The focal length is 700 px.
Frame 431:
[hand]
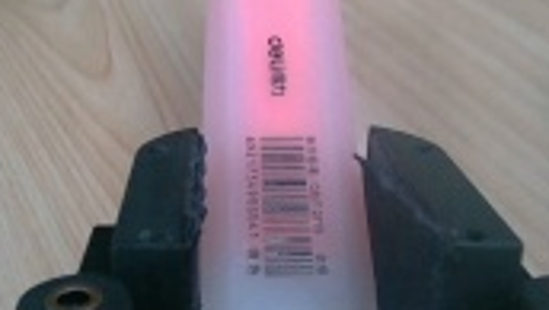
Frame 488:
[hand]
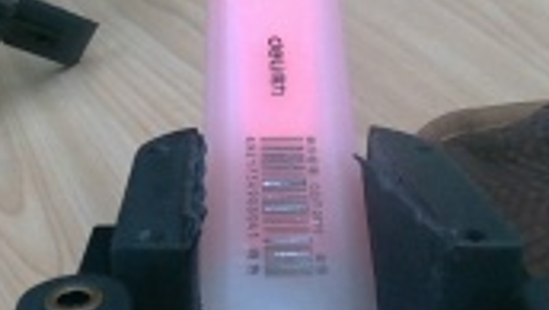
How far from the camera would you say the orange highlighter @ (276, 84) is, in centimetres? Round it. About 9 cm
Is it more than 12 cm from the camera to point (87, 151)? Yep
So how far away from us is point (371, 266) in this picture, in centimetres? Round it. About 9 cm
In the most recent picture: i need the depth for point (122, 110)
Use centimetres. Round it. About 30 cm
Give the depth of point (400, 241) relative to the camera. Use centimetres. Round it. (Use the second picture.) About 8 cm
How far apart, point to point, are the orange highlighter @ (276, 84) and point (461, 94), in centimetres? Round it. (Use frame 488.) About 21 cm
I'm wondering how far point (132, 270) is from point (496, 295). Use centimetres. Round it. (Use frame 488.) About 4 cm
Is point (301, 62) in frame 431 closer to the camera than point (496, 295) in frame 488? Nope
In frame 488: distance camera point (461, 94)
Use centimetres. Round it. About 29 cm
